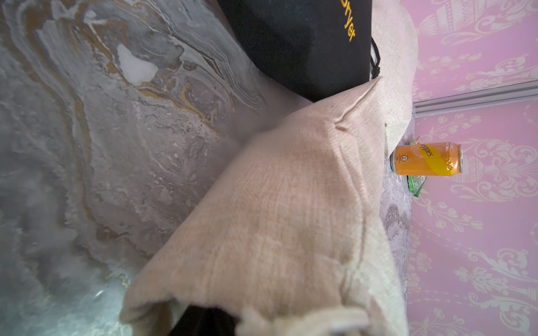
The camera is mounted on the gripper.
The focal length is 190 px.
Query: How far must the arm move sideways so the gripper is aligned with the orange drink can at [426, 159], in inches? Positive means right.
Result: 13.1
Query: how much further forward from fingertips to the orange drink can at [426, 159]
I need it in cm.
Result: 29.2
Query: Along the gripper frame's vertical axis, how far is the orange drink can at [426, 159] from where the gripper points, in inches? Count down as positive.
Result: 3.1
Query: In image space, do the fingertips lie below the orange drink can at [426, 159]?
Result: yes
